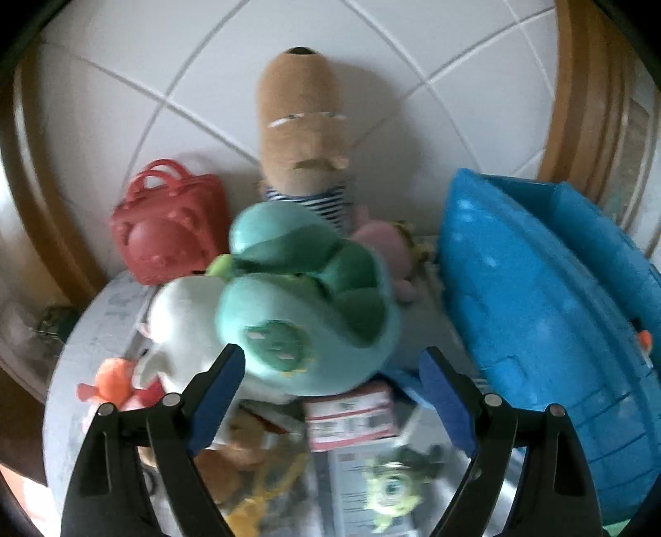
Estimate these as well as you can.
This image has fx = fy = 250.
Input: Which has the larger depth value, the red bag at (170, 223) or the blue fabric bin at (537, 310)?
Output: the red bag
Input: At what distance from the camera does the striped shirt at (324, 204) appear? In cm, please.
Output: approx. 45.9 centimeters
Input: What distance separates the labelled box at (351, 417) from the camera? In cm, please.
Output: approx. 29.1 centimeters
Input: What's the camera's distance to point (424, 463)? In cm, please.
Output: approx. 25.5 centimeters
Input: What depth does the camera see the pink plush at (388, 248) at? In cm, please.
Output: approx. 48.8 centimeters
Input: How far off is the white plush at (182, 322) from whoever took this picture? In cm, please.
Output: approx. 27.3 centimeters
